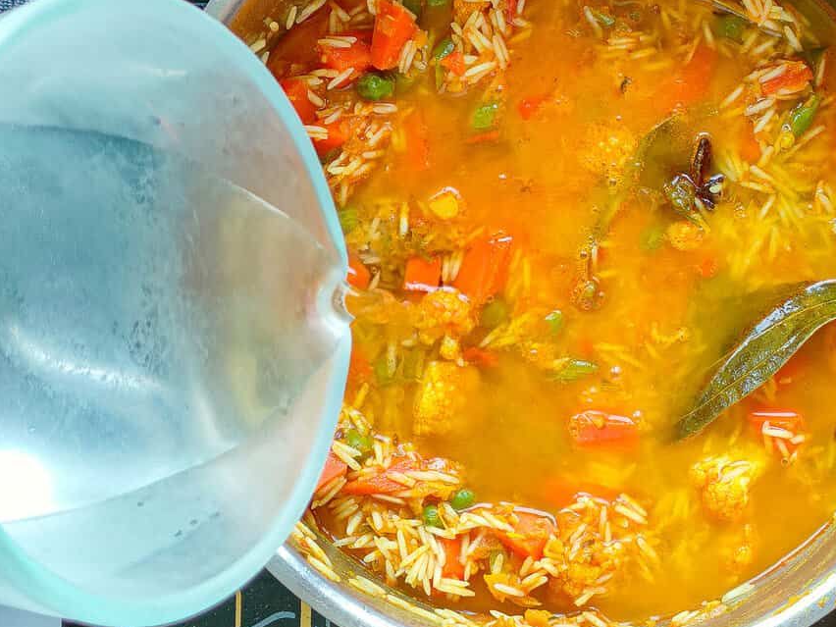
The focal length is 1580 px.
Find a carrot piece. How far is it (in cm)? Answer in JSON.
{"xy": [381, 479], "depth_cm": 45.9}
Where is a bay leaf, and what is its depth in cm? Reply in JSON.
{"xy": [771, 345], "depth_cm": 45.3}
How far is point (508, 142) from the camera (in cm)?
45.8
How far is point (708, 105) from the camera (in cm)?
46.2
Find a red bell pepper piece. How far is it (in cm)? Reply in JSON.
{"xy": [602, 429], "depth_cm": 46.2}
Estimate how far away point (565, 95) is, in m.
0.459
